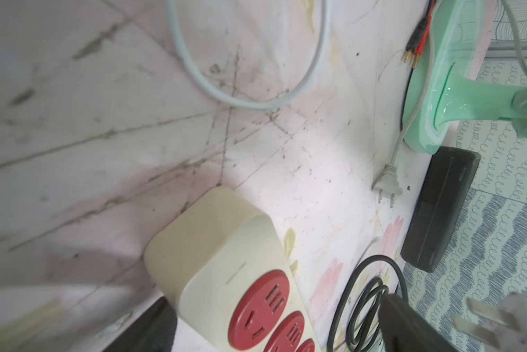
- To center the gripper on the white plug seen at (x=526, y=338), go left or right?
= right
